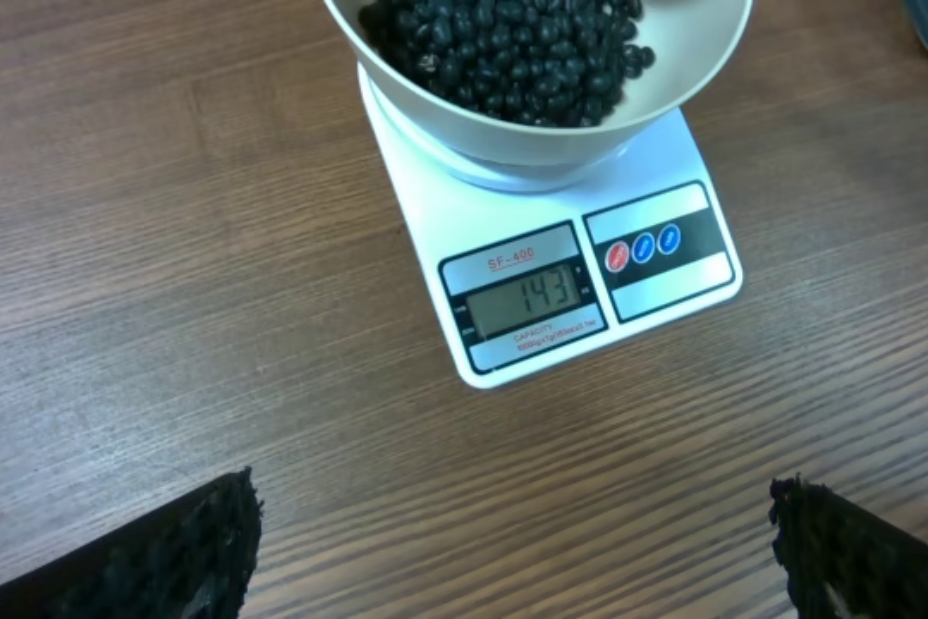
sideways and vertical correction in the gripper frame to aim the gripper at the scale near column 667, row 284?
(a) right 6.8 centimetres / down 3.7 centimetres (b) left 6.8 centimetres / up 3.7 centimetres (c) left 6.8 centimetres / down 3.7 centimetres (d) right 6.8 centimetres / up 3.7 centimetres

a

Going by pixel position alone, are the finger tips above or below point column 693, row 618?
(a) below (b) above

b

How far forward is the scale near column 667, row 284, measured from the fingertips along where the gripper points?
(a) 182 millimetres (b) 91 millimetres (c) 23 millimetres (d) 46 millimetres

a

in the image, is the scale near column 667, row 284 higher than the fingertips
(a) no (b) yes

b

